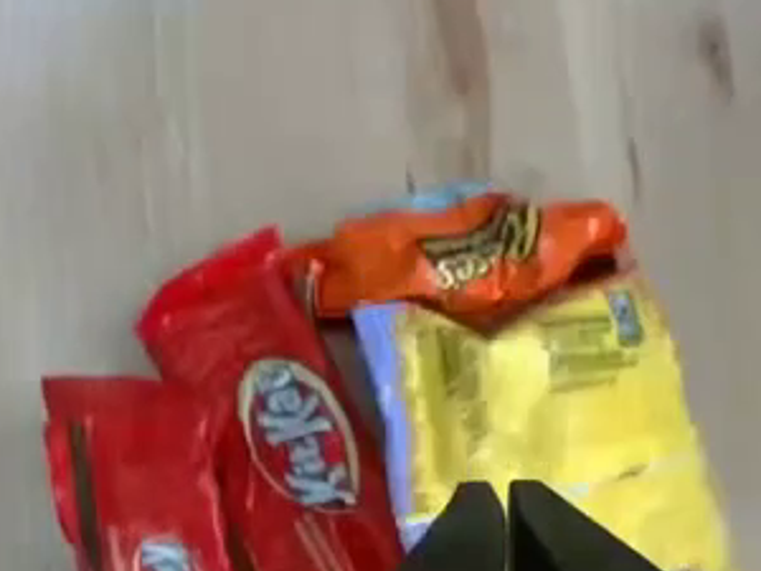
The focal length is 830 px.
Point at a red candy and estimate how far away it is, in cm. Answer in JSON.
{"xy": [229, 336], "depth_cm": 16.2}
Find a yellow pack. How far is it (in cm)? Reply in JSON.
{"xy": [544, 402], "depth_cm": 16.1}
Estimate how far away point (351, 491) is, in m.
0.154
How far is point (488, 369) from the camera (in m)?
0.157
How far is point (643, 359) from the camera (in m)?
0.176
